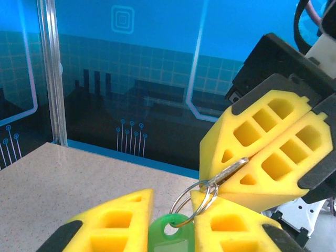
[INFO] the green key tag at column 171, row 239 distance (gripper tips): 2.0 cm
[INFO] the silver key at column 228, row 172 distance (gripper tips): 2.9 cm
